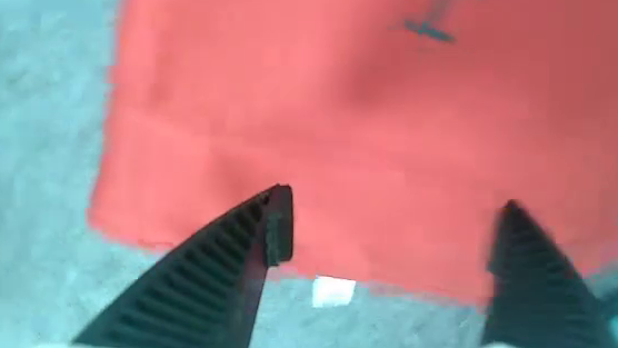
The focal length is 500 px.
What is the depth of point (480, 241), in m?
0.19
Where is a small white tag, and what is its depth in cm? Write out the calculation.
Location: (334, 294)
Edge pixels: (313, 291), (353, 294)
Apparent size = √((353 - 313)² + (294 - 291)²) = 40 px
Real size ≈ 1.6 cm
Depth = focal length · real size / apparent size = 500 · 1.6 / 40 = 20.0 cm
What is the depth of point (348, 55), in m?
0.16
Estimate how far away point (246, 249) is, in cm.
10.6
